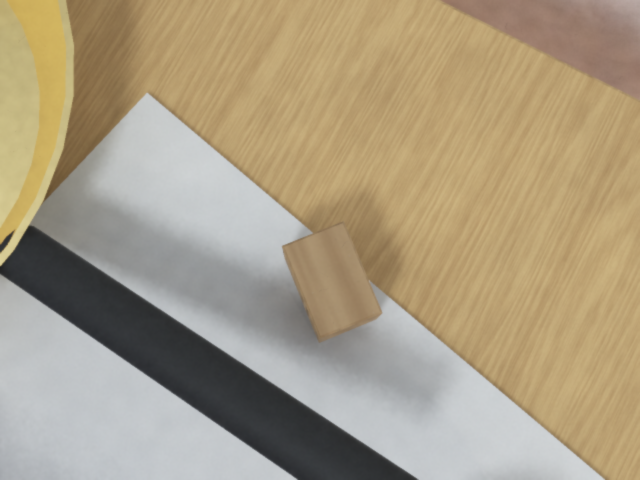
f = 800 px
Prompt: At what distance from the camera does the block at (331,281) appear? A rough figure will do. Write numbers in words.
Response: thirty centimetres

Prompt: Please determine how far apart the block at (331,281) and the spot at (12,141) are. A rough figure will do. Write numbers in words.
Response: fifteen centimetres

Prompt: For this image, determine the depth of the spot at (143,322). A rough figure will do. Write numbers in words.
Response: twenty-eight centimetres

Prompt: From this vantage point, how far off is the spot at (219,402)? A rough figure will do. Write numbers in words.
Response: twenty-seven centimetres

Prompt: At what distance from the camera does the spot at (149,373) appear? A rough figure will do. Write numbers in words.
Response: twenty-eight centimetres

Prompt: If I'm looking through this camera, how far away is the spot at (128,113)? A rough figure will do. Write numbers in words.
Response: thirty-five centimetres

